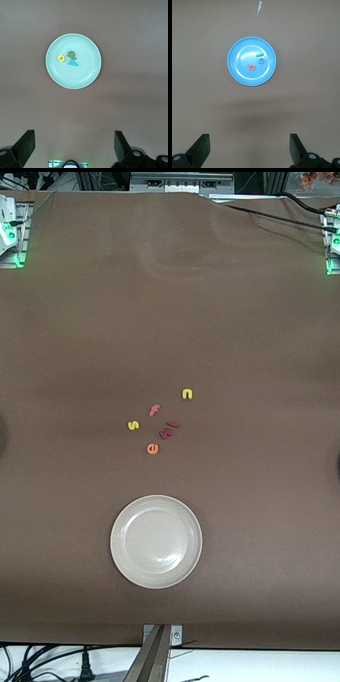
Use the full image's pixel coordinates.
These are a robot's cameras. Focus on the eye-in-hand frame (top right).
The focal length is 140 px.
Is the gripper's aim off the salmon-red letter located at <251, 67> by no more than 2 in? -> no
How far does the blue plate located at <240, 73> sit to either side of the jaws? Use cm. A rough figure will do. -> Roughly 7 cm to the left for the blue plate located at <240, 73>.
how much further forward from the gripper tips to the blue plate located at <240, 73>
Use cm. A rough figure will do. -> Roughly 42 cm ahead of the tips.
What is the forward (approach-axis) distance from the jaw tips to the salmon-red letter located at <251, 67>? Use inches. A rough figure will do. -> Approximately 16 in.
